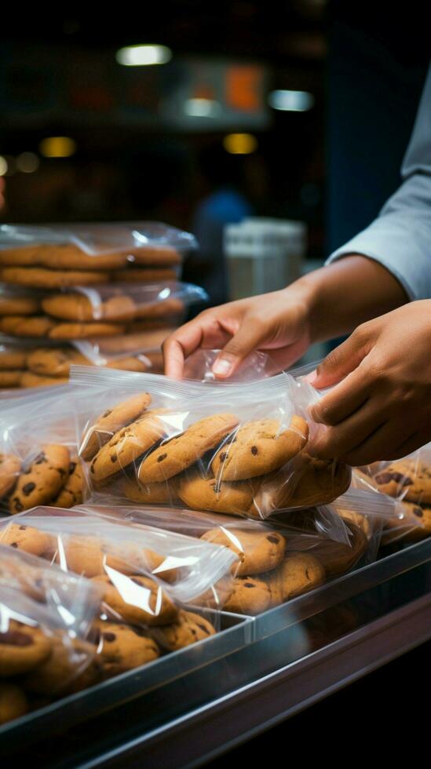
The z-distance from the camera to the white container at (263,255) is 2.419 m.
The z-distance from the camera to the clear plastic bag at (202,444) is 0.973 m.
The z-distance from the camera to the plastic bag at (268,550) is 0.932 m.
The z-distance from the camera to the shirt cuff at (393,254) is 1.325 m.
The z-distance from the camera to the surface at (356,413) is 0.943 m.
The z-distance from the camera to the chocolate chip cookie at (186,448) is 0.973 m.
